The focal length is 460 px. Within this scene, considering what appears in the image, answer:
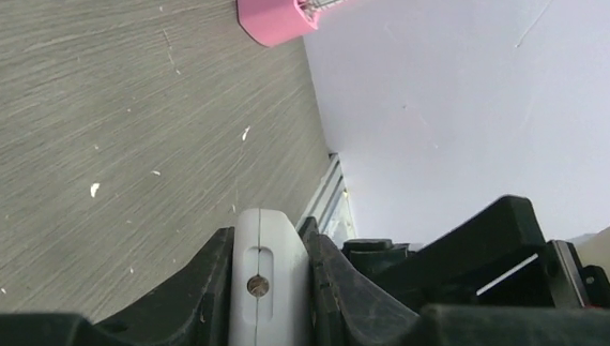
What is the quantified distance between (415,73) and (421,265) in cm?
59.2

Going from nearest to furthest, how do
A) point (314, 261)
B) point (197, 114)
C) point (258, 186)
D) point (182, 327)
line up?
point (182, 327)
point (314, 261)
point (197, 114)
point (258, 186)

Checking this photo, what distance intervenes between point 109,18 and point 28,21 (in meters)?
0.07

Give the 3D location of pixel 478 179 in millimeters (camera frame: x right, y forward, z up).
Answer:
(289, 789, -11)

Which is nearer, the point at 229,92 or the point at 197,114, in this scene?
the point at 197,114

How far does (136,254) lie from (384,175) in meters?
0.57

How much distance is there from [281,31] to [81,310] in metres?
0.39

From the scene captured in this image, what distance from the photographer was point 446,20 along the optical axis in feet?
2.29

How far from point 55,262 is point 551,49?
696 millimetres

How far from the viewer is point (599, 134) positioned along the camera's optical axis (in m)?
0.72

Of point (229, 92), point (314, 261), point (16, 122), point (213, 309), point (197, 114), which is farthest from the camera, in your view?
point (229, 92)

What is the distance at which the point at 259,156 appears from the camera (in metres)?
0.53

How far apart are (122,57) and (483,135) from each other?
1.969 feet

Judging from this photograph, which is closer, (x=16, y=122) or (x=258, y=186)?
(x=16, y=122)

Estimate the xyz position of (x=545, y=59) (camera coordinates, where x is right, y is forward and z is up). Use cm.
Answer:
(34.8, 69.1, 16.4)

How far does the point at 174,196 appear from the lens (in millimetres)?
365

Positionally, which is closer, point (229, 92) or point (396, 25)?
point (229, 92)

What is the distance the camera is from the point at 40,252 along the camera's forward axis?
0.796 ft

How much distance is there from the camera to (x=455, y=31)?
2.300ft

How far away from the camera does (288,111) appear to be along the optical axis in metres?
0.64

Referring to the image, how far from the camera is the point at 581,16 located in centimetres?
65.8

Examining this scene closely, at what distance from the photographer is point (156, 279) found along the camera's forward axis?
0.33 m

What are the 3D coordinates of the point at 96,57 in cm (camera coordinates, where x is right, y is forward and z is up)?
(-13.9, 30.0, 7.7)
